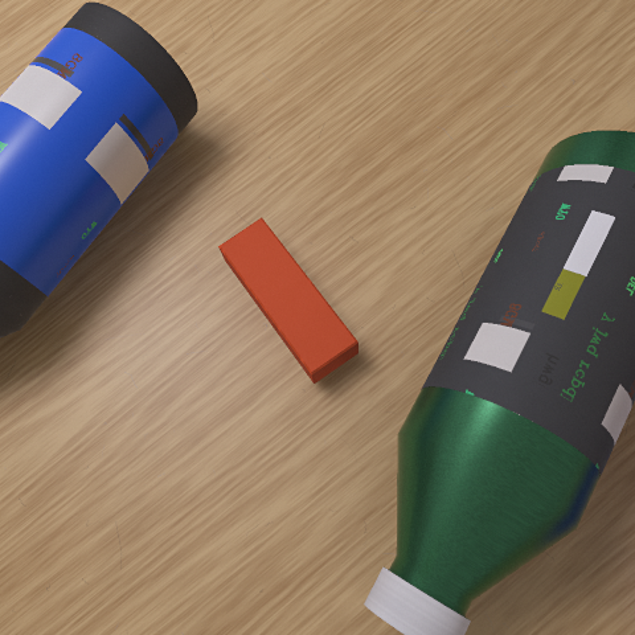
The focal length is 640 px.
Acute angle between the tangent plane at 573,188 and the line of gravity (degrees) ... 56
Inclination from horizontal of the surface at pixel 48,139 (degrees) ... 27
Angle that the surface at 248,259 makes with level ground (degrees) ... 0
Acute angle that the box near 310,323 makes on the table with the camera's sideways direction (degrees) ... 55
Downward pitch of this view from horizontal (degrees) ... 71
